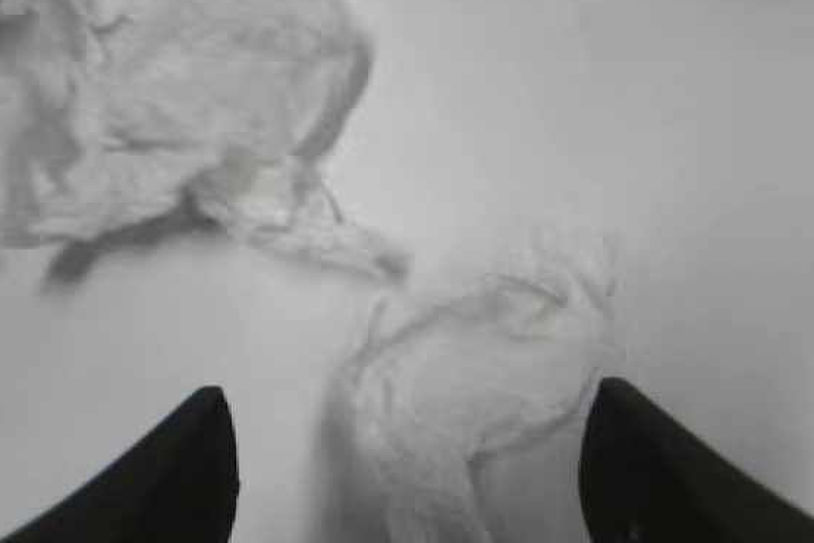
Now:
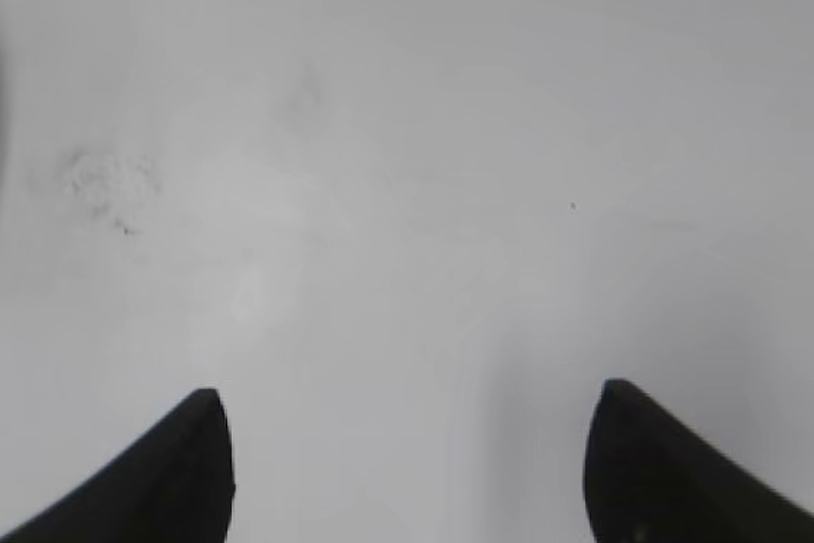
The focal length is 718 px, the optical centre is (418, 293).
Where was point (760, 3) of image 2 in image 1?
out of view
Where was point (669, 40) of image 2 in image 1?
out of view
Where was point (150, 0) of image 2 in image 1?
out of view
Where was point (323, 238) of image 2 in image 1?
out of view
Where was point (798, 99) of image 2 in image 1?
out of view
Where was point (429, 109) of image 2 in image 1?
out of view
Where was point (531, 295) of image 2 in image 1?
out of view
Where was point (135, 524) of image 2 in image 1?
on the gripper
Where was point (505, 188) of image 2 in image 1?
out of view
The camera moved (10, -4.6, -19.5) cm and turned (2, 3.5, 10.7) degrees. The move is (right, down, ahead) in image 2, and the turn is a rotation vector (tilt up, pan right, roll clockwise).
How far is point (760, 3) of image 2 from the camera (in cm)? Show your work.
In image 1: out of view, so can't triangulate
Depth ≈ 30.3 cm
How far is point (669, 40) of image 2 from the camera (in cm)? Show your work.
In image 1: out of view, so can't triangulate
Depth ≈ 30.3 cm
